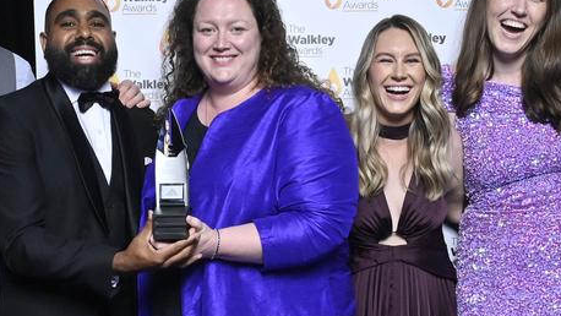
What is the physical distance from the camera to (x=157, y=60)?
11.8 ft

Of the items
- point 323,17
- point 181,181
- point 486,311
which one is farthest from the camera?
point 323,17

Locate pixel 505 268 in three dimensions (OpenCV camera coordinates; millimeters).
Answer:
(656, 323, 2618)

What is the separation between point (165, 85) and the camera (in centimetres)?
298

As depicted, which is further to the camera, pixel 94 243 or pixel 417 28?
pixel 417 28

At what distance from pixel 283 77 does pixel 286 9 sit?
1.08m

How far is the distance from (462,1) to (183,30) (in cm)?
129

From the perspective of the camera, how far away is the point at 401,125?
9.66 feet

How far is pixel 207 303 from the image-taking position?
7.53ft

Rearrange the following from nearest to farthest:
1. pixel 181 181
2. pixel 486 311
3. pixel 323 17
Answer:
pixel 181 181 → pixel 486 311 → pixel 323 17

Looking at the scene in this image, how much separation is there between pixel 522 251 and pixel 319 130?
73 centimetres

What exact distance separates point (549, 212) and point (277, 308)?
0.88 metres

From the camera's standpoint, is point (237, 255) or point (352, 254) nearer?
point (237, 255)

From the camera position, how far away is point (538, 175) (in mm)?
2641

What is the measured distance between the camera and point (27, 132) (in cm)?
250

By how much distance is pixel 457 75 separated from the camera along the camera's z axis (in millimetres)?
2874

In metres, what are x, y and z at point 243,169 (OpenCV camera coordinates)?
(-0.10, 0.03, 2.32)

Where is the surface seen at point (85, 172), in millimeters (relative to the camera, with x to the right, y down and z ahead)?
(-539, 39, 2492)

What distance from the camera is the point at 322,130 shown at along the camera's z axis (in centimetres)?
238

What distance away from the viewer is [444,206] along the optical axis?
282cm

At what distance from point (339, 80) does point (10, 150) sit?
59.1 inches

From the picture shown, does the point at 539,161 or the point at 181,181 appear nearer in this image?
the point at 181,181

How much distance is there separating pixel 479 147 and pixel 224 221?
868mm
